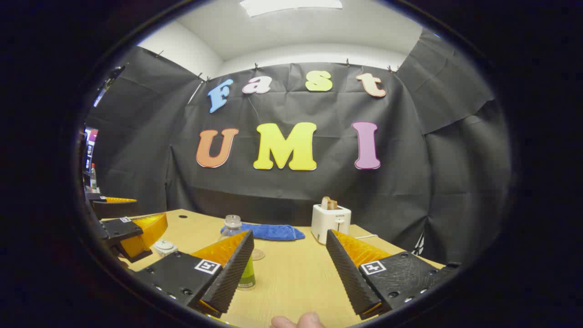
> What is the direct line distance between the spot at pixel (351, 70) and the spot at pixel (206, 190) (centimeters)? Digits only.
156.9
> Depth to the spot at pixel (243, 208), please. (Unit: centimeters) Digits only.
78.3
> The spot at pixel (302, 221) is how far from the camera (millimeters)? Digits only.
753
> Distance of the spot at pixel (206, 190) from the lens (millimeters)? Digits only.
829
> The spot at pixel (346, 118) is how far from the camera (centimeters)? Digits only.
80.5
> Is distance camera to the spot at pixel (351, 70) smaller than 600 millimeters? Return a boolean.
false
